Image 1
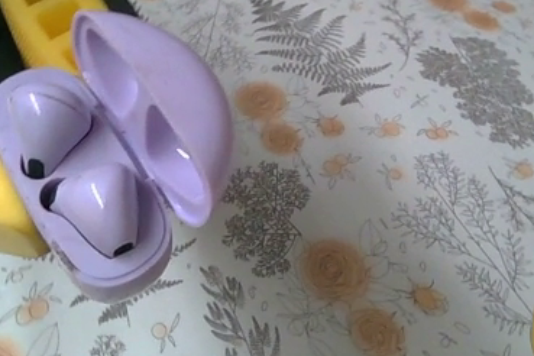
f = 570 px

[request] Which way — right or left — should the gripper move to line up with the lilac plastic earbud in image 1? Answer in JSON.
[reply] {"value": "left"}
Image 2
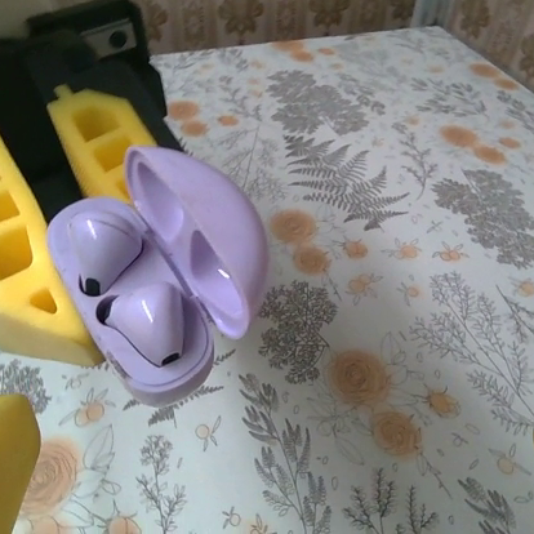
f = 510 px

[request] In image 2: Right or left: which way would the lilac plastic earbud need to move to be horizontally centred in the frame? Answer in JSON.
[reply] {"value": "right"}
